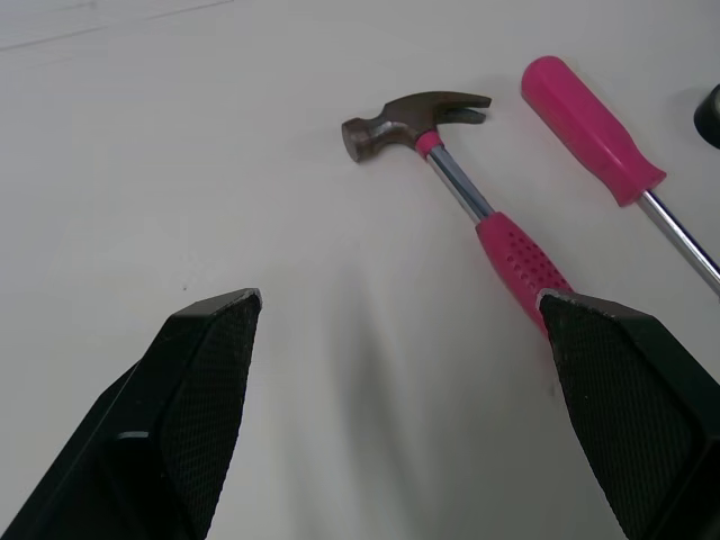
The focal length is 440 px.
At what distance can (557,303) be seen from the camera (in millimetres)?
94

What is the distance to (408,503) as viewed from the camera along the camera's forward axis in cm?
14.6

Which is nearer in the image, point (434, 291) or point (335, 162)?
point (434, 291)

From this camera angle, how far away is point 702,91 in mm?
218

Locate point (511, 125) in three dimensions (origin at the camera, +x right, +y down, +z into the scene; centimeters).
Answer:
(7.3, -7.0, 21.1)

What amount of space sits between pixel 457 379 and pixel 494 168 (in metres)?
0.099

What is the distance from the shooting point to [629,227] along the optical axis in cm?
18.9

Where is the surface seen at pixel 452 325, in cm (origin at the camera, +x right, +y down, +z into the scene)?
(3.6, 2.1, 17.1)

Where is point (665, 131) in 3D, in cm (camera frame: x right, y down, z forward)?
(14.6, -6.7, 20.9)

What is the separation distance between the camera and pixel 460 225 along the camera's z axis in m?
0.189

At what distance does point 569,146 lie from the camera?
20.5 cm

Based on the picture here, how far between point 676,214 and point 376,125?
0.455 ft

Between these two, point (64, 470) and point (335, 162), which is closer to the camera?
point (64, 470)

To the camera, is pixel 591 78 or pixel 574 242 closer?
pixel 574 242

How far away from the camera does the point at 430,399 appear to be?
16.0cm

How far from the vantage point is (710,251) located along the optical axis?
184 mm

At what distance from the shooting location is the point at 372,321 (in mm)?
173

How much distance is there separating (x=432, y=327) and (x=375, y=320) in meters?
0.022

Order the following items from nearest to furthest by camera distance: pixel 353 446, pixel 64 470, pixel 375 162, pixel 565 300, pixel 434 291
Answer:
pixel 64 470, pixel 565 300, pixel 353 446, pixel 434 291, pixel 375 162

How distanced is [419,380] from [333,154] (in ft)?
0.358

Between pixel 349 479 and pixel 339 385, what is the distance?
32 millimetres

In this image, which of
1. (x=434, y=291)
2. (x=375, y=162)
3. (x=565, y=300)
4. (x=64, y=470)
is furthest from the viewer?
(x=375, y=162)

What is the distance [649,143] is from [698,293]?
7.5 centimetres
